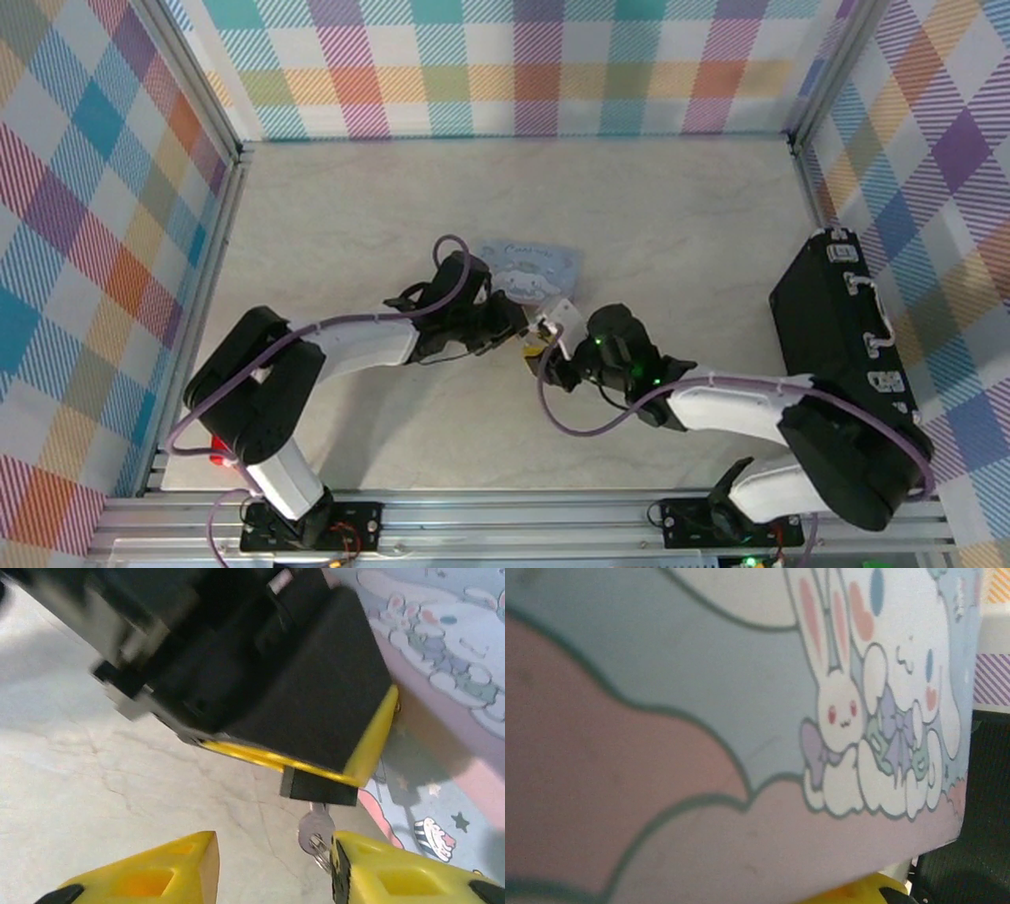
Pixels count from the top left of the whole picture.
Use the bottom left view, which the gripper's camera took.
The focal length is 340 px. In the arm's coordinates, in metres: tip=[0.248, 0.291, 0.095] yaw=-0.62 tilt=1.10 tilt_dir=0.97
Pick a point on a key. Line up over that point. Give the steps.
Key: at (316, 824)
Spot straight below the gripper: (280, 900)
Gap right in the image ≈ 0.015 m
Gap up in the image ≈ 0.015 m
Image right, in the arm's axes = (cos(yaw), sin(yaw)) = (cos(-0.62), sin(-0.62)) = (0.814, -0.581)
Image up, in the arm's axes = (-sin(yaw), cos(yaw)) = (0.581, 0.814)
Move = gap right × image right + gap up × image up = 0.015 × (0.814, -0.581) + 0.015 × (0.581, 0.814) = (0.021, 0.003) m
Target = tip + move = (0.248, 0.291) + (0.021, 0.003) = (0.269, 0.294) m
Length of the move = √(0.021² + 0.003²) = 0.021 m
Lined up before moving (within 0.02 m)? 0.021 ≥ 0.02, so no
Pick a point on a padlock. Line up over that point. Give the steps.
Padlock: at (318, 785)
Spot straight below the gripper: (280, 900)
Gap right in the image ≈ 0.016 m
Gap up in the image ≈ 0.026 m
Image right, in the arm's axes = (cos(yaw), sin(yaw)) = (cos(-0.62), sin(-0.62)) = (0.814, -0.581)
Image up, in the arm's axes = (-sin(yaw), cos(yaw)) = (0.581, 0.814)
Move = gap right × image right + gap up × image up = 0.016 × (0.814, -0.581) + 0.026 × (0.581, 0.814) = (0.028, 0.012) m
Target = tip + move = (0.248, 0.291) + (0.028, 0.012) = (0.276, 0.303) m
Length of the move = √(0.028² + 0.012²) = 0.030 m
Lined up before moving (within 0.02 m)? 0.030 ≥ 0.02, so no
